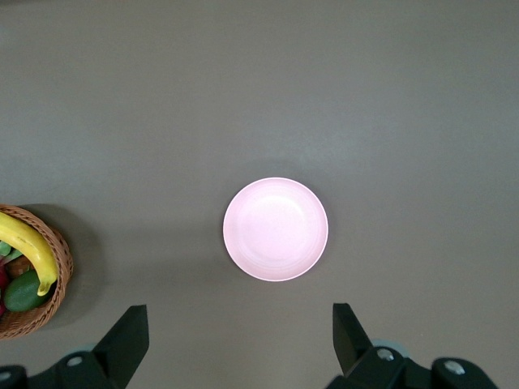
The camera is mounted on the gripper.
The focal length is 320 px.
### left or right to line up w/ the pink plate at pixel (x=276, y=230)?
Right.

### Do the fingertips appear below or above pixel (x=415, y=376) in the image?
Above.

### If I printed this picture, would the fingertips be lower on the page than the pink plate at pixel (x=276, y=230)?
Yes.

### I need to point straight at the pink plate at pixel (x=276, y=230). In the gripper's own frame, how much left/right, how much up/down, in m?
Right by 0.043 metres, then down by 0.057 metres.

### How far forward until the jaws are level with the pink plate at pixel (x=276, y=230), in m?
0.434 metres.

